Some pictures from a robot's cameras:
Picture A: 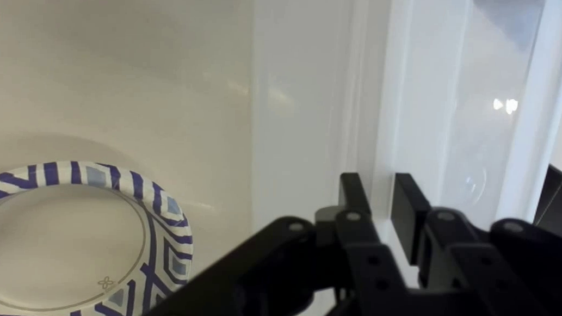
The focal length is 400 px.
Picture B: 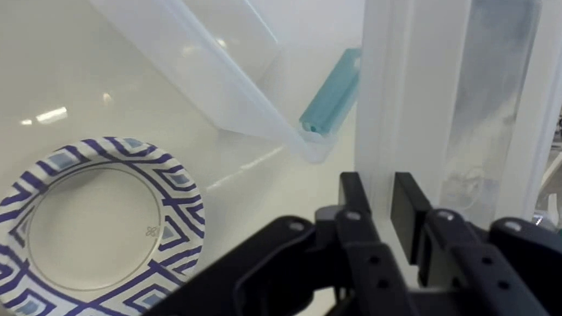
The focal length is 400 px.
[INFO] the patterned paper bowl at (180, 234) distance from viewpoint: 35.8 centimetres
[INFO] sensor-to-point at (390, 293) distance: 8.4 centimetres
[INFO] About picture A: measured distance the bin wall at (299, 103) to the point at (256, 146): 4.7 centimetres
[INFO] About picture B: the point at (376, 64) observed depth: 14.9 centimetres
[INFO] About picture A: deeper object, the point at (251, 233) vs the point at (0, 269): the point at (251, 233)
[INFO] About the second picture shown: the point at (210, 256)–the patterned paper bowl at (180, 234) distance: 6.0 centimetres
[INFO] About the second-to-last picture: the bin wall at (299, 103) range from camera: 30.8 centimetres
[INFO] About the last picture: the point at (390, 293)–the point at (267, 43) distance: 37.7 centimetres
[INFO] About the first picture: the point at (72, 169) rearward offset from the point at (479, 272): 13.4 centimetres
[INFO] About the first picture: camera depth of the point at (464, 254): 9.7 centimetres
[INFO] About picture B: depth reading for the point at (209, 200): 40.0 centimetres
